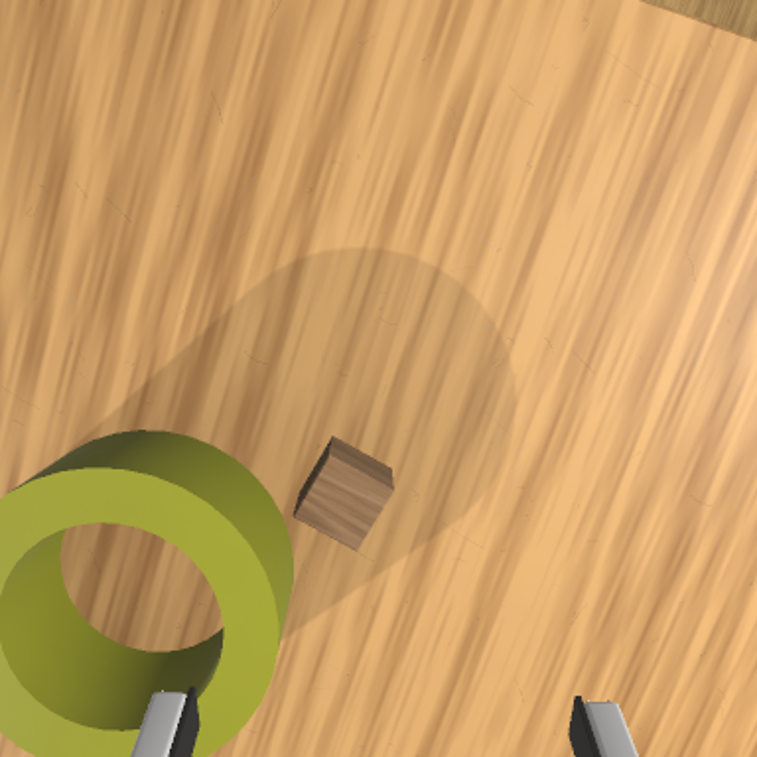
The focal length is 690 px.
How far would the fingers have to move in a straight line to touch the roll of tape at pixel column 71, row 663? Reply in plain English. approx 17.7cm
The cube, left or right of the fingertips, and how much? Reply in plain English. Looks like 1.3cm left.
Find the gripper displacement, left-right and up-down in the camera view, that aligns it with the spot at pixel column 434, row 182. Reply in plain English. About 1.9cm right and 7.6cm up.
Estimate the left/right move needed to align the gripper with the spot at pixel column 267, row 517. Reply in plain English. It's 4.1cm left.
